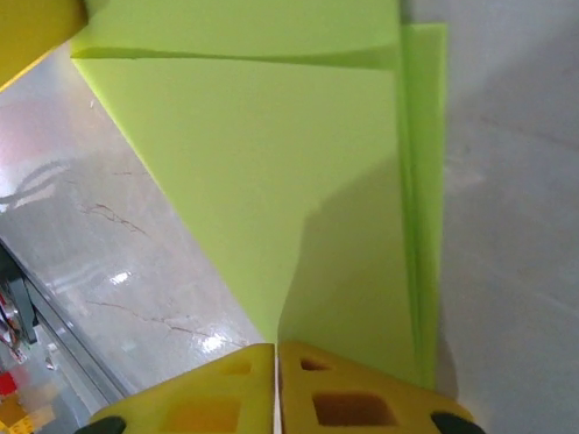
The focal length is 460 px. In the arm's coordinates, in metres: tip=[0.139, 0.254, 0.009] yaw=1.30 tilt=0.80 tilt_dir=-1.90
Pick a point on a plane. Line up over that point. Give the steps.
Plane: at (275, 148)
Where the gripper would land: (285, 362)
Gap right in the image ≈ 0.000 m
Gap up in the image ≈ 0.047 m
Image right, in the arm's axes = (cos(yaw), sin(yaw)) = (cos(1.30), sin(1.30)) = (0.267, 0.964)
Image up, in the arm's axes = (-sin(yaw), cos(yaw)) = (-0.964, 0.267)
Move = gap right × image right + gap up × image up = 0.000 × (0.267, 0.964) + 0.047 × (-0.964, 0.267) = (-0.045, 0.013) m
Goal = tip + move = (0.139, 0.254) + (-0.045, 0.013) = (0.094, 0.267) m
Length of the move = √((-0.045)² + 0.013²) = 0.047 m
Lined up already (within 0.02 m)? 0.047 ≥ 0.02, so no
